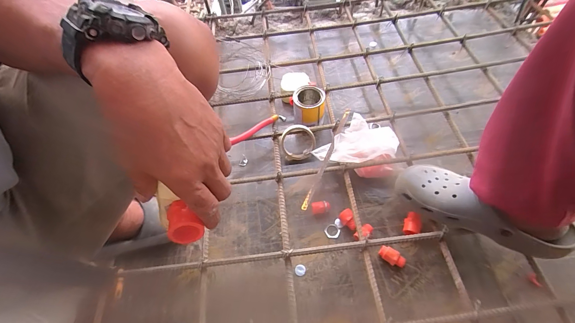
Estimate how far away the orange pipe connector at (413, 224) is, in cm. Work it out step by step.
Opposite edges: (412, 211), (412, 234)
Real size ≈ 5.0 cm
Apparent size = 234 - 211 = 23 px
Focal length ≈ 270 px
Distance from the camera = focal length * real size / apparent size = 270 * 5.0 / 23 = 58.7 cm
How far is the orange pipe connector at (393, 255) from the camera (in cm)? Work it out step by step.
Opposite edges: (380, 247), (404, 265)
Real size ≈ 6.2 cm
Apparent size = sqrt((404 - 380)^2 + (265 - 247)^2) = 30 px
Distance from the camera = focal length * real size / apparent size = 270 * 6.2 / 30 = 55.8 cm
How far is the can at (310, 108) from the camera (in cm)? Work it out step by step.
Opposite edges: (308, 85), (308, 126)
Real size ≈ 11.1 cm
Apparent size = 126 - 85 = 41 px
Distance from the camera = focal length * real size / apparent size = 270 * 11.1 / 41 = 73.1 cm
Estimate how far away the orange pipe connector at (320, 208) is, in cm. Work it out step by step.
Opposite edges: (311, 207), (330, 207)
Real size ≈ 4.4 cm
Apparent size = 330 - 311 = 19 px
Distance from the camera = focal length * real size / apparent size = 270 * 4.4 / 19 = 62.5 cm
